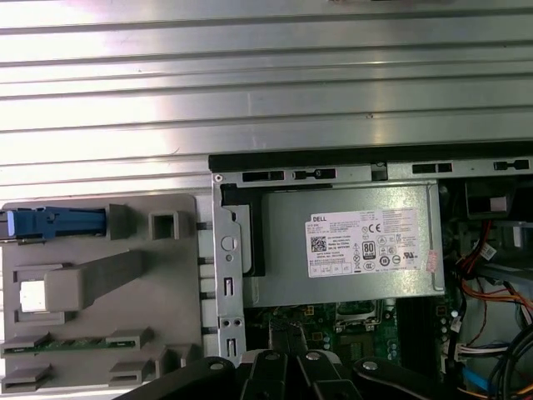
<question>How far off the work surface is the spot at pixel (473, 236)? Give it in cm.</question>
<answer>around 4.1 centimetres</answer>
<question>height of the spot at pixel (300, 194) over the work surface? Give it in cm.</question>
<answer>around 15.6 centimetres</answer>
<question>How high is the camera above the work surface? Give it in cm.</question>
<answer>around 37.7 centimetres</answer>
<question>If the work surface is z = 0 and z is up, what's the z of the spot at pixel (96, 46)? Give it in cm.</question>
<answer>around 0.0 centimetres</answer>
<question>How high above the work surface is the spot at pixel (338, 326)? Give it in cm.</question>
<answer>around 1.7 centimetres</answer>
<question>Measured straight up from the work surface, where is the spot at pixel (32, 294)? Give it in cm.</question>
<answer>around 1.6 centimetres</answer>
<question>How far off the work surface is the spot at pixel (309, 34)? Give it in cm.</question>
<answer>around 0.0 centimetres</answer>
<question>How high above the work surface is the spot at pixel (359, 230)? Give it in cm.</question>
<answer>around 15.5 centimetres</answer>
